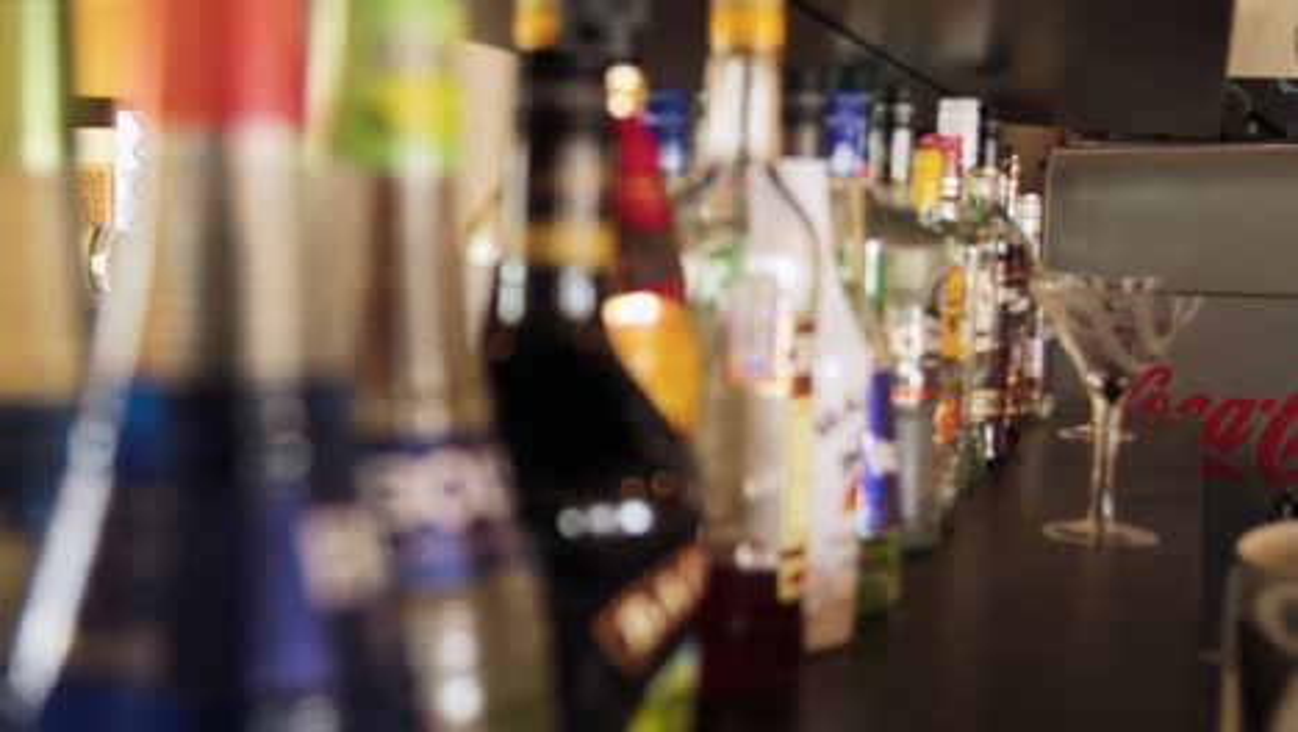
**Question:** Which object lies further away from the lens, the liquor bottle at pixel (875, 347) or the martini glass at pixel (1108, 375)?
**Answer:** The farther one is the martini glass.

